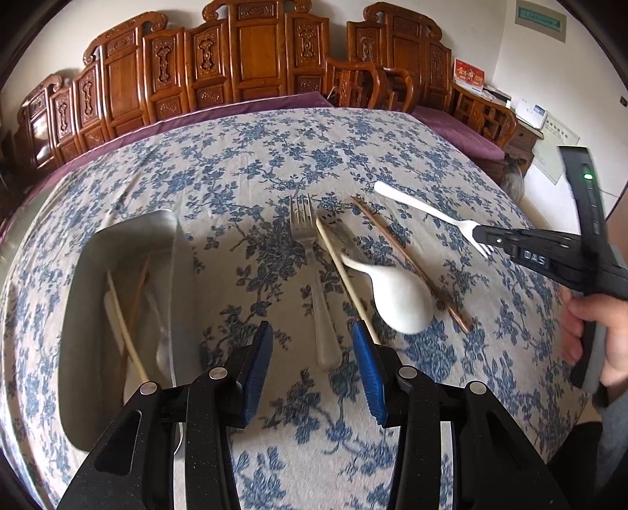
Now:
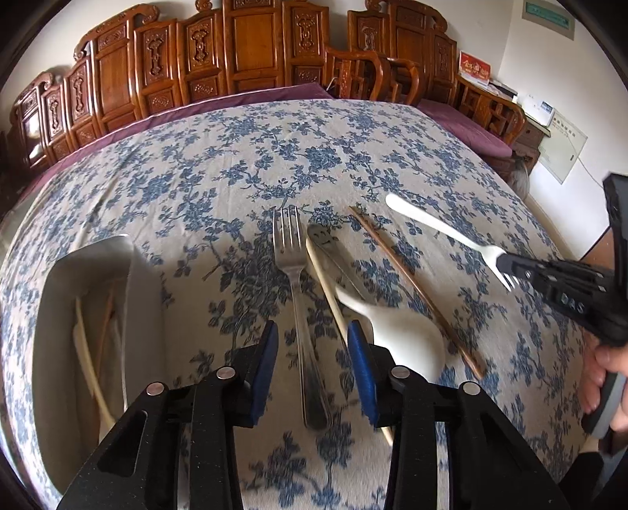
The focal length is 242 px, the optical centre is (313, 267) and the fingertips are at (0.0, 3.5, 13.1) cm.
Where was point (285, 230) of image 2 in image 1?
[299, 213]
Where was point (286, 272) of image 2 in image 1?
[301, 243]
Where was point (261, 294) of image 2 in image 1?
[280, 261]
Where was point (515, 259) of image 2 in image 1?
[488, 230]
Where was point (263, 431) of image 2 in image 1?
[282, 368]
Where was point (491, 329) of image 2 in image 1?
[475, 294]
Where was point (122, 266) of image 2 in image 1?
[161, 238]
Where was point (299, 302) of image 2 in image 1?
[312, 266]
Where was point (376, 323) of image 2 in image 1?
[376, 280]
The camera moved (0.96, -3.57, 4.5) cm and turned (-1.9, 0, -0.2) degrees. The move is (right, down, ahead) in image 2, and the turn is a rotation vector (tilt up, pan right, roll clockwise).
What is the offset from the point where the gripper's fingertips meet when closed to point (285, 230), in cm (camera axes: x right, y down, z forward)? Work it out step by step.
Match in image 1: (299, 213)
Lens distortion: small
Without the rotation = (299, 213) rotated by (1.9, 0, 0.2) degrees = (299, 204)
Shift in y = 204 - 230 = -26 px
Pixels from centre = 204 - 267 = -63 px
Depth = (focal length * move down - pixels from centre * move ahead) / shift = (242 * (-3.57) - (-63) * 4.5) / (-26) = (-863.94 - (-283.5)) / (-26) = -580.44 / (-26) = 22.3 cm
Right of the camera = (x - centre x) * depth / focal length = (285 - 313) * 22.3 / 242 = -2.6 cm
Down from the camera = (y - centre y) * depth / focal length = (230 - 267) * 22.3 / 242 = -3.4 cm
Offset = (right, down, depth) - fingertips = (-2.6, -3.4, 22.3) - (0.0, 3.5, 13.1) = (-2.6, -6.9, 9.2) cm
Would closing now pinch that exact spot? no
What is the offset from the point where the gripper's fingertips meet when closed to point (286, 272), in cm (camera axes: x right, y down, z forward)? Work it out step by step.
Match in image 1: (301, 243)
Lens distortion: small
Without the rotation = (301, 243) rotated by (1.9, 0, 0.2) degrees = (301, 235)
Shift in y = 235 - 272 = -37 px
Pixels from centre = 235 - 267 = -32 px
Depth = (focal length * move down - pixels from centre * move ahead) / shift = (242 * (-3.57) - (-32) * 4.5) / (-37) = (-863.94 - (-144)) / (-37) = -719.94 / (-37) = 19.5 cm
Right of the camera = (x - centre x) * depth / focal length = (286 - 313) * 19.5 / 242 = -2.2 cm
Down from the camera = (y - centre y) * depth / focal length = (272 - 267) * 19.5 / 242 = 0.4 cm
Offset = (right, down, depth) - fingertips = (-2.2, 0.4, 19.5) - (0.0, 3.5, 13.1) = (-2.2, -3.1, 6.4) cm
Would closing now pinch that exact spot? no
